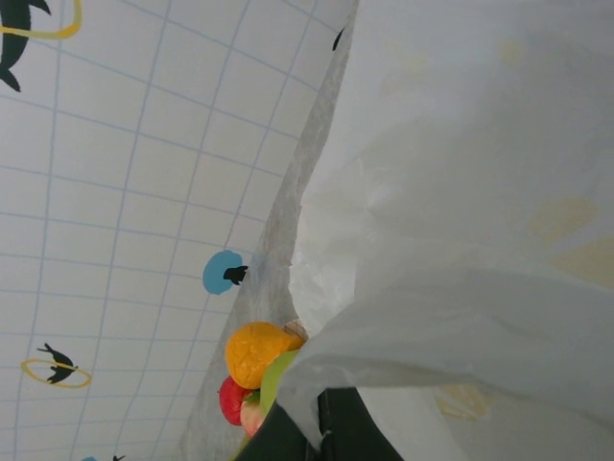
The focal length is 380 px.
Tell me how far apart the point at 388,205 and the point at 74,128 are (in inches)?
15.26

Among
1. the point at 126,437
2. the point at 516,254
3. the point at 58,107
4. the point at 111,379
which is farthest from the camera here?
the point at 126,437

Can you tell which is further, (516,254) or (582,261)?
(516,254)

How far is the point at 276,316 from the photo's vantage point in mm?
475

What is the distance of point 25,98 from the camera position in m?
0.404

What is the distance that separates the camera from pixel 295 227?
0.470 m

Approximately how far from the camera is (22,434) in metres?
0.655

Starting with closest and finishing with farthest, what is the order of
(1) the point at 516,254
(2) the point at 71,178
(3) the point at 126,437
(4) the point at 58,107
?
(1) the point at 516,254, (4) the point at 58,107, (2) the point at 71,178, (3) the point at 126,437

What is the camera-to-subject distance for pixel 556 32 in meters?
0.211

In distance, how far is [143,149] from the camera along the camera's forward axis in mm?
472

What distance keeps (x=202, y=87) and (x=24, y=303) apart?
396mm

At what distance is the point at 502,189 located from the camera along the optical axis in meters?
0.215

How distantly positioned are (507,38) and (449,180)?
0.093 metres

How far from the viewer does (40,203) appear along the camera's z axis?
46.5 centimetres

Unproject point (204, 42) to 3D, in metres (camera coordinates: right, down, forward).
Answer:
(-0.123, -0.218, 0.432)

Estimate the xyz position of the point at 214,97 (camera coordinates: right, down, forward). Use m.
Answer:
(-0.120, -0.167, 0.467)

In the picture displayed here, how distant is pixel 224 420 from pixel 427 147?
1.710 feet

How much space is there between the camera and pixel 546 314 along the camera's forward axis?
0.188 meters

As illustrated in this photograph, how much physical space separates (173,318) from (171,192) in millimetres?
234

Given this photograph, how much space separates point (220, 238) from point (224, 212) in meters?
0.046

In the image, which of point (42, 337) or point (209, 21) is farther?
point (42, 337)

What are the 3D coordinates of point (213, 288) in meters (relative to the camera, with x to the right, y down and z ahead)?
(-0.161, 0.096, 0.624)
